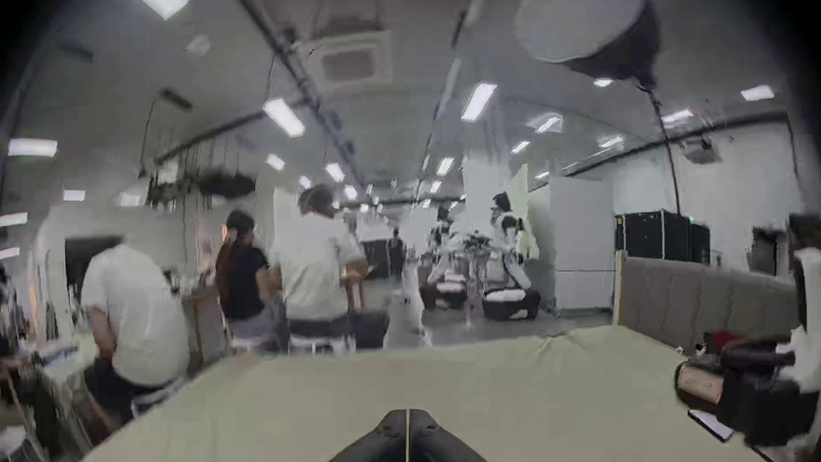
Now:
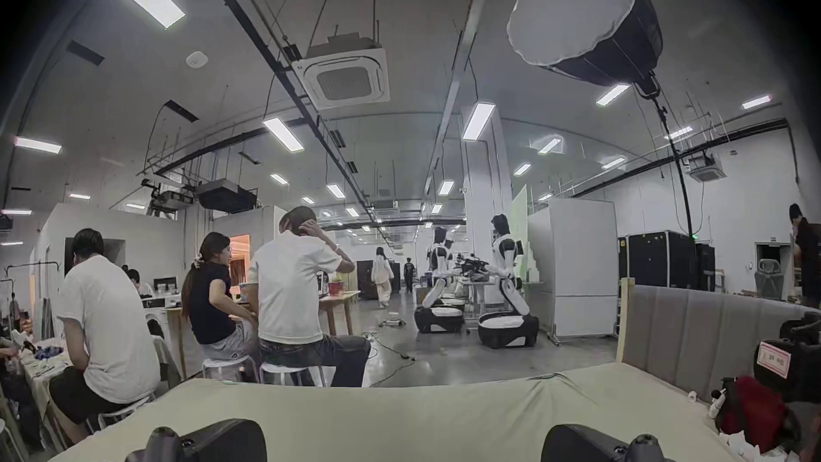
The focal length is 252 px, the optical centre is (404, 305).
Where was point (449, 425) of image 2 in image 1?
[479, 371]
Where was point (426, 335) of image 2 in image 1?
[430, 312]
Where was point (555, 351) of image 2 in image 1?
[555, 323]
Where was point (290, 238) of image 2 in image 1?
[314, 219]
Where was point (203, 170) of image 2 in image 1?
[200, 158]
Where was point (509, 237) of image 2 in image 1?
[510, 214]
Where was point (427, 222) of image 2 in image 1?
[425, 200]
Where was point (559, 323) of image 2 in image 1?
[559, 296]
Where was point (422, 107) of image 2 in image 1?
[420, 87]
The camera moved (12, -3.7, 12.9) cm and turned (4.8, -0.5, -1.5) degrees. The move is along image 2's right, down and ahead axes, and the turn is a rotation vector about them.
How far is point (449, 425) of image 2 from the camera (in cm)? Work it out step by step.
Same point in image 1: (479, 371)
Lens distortion: too large to triangulate
Depth by eye: about 62.0 cm
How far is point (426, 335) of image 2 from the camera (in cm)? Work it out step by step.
Same point in image 1: (430, 312)
Lens distortion: small
Without the rotation = (430, 312) rotated by (-4.8, 0.5, 1.5) degrees = (432, 334)
Disparity in x = 432 - 426 = 6 px, too small to triangulate
Depth by eye: about 347.9 cm
